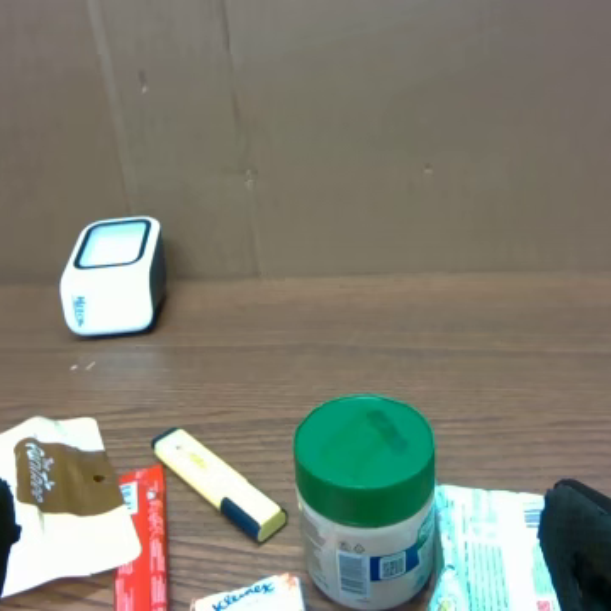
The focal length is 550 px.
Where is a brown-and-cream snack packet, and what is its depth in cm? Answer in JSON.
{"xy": [50, 459], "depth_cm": 35.1}
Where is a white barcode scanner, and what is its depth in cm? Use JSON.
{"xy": [112, 277], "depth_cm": 53.2}
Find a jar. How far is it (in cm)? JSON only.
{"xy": [362, 442], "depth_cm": 25.1}
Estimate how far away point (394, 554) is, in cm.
23.8
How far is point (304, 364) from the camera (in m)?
0.474
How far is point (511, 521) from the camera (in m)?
0.289
